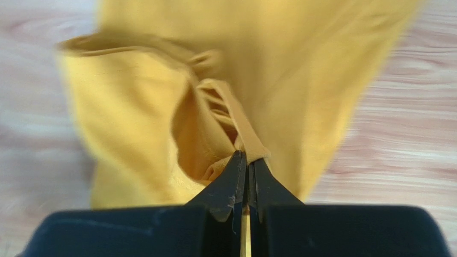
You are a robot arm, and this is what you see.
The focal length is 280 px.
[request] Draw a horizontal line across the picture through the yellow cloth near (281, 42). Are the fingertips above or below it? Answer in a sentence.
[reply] In the picture, the fingertips are below the yellow cloth near (281, 42).
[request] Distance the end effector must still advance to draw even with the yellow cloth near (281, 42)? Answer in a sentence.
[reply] In the gripper's forward direction, the gap from the tips to the yellow cloth near (281, 42) measures 105 millimetres.
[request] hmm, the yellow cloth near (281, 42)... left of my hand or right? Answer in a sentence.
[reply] The lateral correction needed for the yellow cloth near (281, 42) is to the right.
